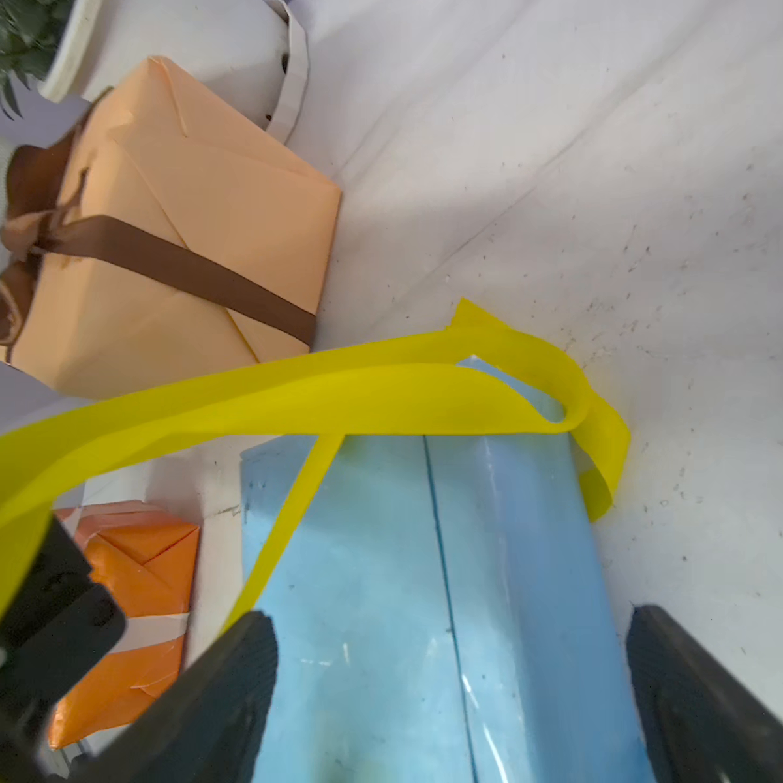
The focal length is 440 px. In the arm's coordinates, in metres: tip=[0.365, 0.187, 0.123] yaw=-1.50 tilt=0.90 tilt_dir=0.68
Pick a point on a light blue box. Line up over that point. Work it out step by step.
Light blue box: pixel (403, 577)
Going straight down, the gripper lands at: (511, 607)
Gap right in the picture ~ -0.037 m
Gap up in the picture ~ 0.004 m
Picture right, in the arm's axes = (cos(yaw), sin(yaw)) = (cos(-1.50), sin(-1.50)) = (0.071, -0.997)
Picture up, in the arm's axes = (-sin(yaw), cos(yaw)) = (0.997, 0.071)
Move = gap right * picture right + gap up * picture up = -0.037 * (0.071, -0.997) + 0.004 * (0.997, 0.071) = (0.001, 0.037) m
New position = tip + move = (0.365, 0.187) + (0.001, 0.037) = (0.366, 0.224) m
Distance to move = sqrt(0.001**2 + 0.037**2) = 0.037 m
Lined up before the move (within 0.02 m)? 0.037 >= 0.02, so no
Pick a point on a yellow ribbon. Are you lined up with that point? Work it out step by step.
Yellow ribbon: pixel (370, 385)
Going straight down, the gripper lands at: (511, 607)
Gap right in the picture ~ -0.024 m
Gap up in the picture ~ 0.054 m
Picture right, in the arm's axes = (cos(yaw), sin(yaw)) = (cos(-1.50), sin(-1.50)) = (0.071, -0.997)
Picture up, in the arm's axes = (-sin(yaw), cos(yaw)) = (0.997, 0.071)
Move = gap right * picture right + gap up * picture up = -0.024 * (0.071, -0.997) + 0.054 * (0.997, 0.071) = (0.052, 0.028) m
New position = tip + move = (0.365, 0.187) + (0.052, 0.028) = (0.417, 0.215) m
Distance to move = sqrt(0.052**2 + 0.028**2) = 0.059 m
Lined up (within 0.02 m)? 0.059 >= 0.02, so no
